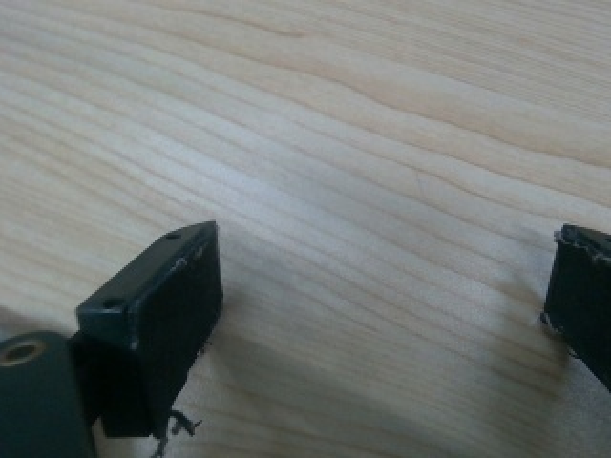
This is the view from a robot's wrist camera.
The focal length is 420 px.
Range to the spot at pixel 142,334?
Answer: 2.5 inches
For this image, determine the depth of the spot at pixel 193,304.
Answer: 3.1 inches
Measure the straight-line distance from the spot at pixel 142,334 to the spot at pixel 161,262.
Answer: 0.5 inches
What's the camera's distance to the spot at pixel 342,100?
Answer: 5.1 inches
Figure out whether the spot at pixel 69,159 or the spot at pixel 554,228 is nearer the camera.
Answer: The spot at pixel 554,228
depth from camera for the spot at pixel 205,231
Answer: 3.4 inches
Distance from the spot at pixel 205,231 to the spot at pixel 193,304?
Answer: 0.6 inches
